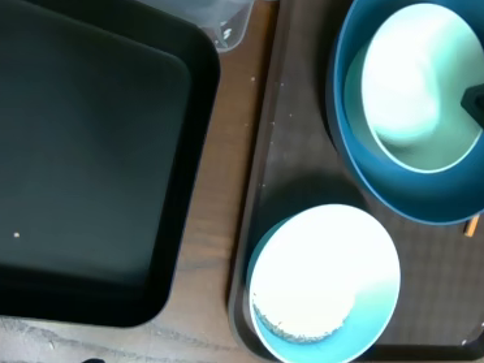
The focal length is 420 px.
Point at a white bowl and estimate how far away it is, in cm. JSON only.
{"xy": [418, 64], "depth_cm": 34.6}
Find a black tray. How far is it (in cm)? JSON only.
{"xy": [46, 94], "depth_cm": 25.3}
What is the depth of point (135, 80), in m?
0.272
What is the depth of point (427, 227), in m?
0.385
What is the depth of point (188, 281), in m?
0.304
